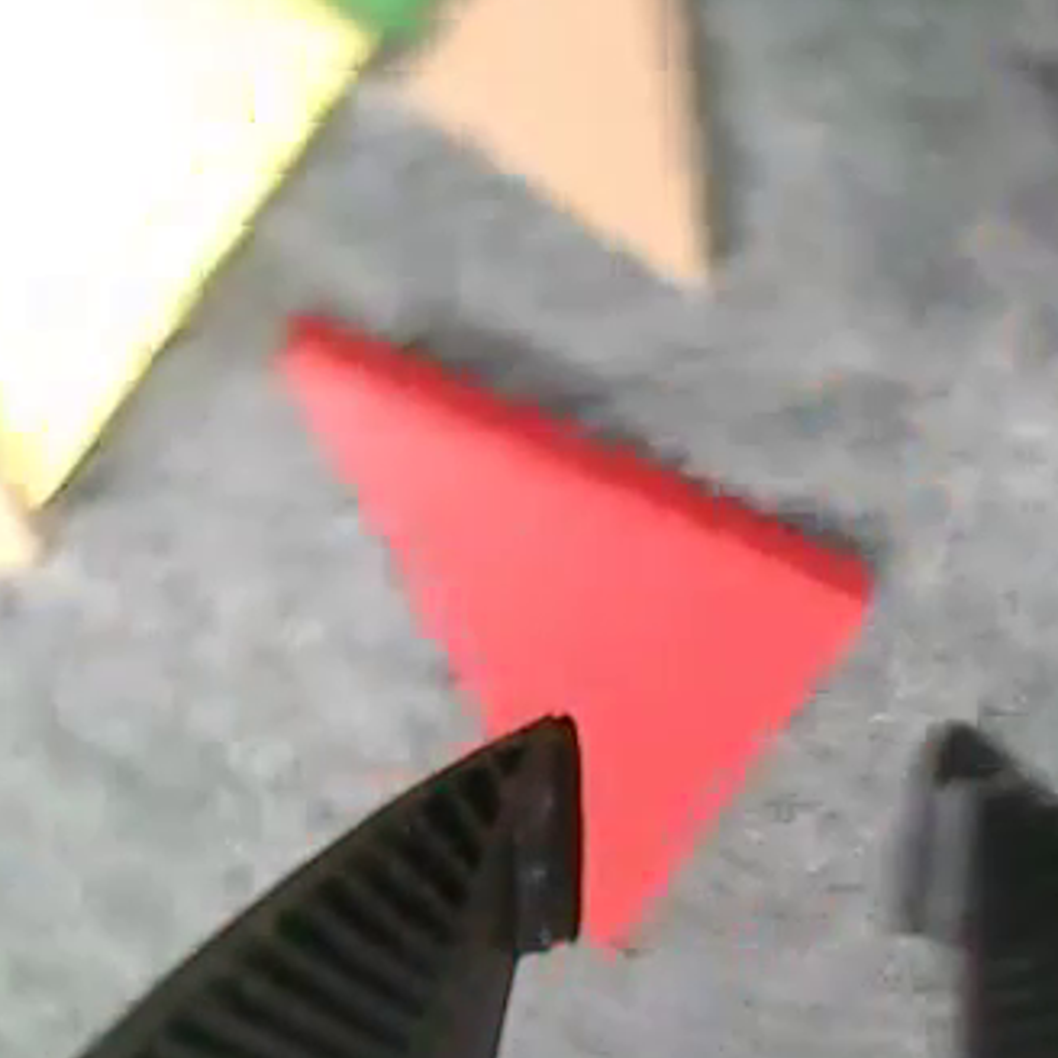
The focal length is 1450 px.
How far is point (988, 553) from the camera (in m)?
0.167
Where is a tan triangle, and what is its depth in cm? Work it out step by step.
Pixel: (585, 66)
Edge pixels: (414, 50), (687, 23)
Span in the image = √((687 − 414)² + (50 − 23)²) = 274 px
Actual span ≈ 2.4 cm
Depth = focal length × actual span ÷ span in the image = 1450 × 2.4 ÷ 274 = 12.7 cm
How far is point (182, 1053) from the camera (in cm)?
8.8
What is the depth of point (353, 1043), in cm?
9.1
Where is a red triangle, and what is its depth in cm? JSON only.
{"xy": [585, 588], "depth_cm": 16.5}
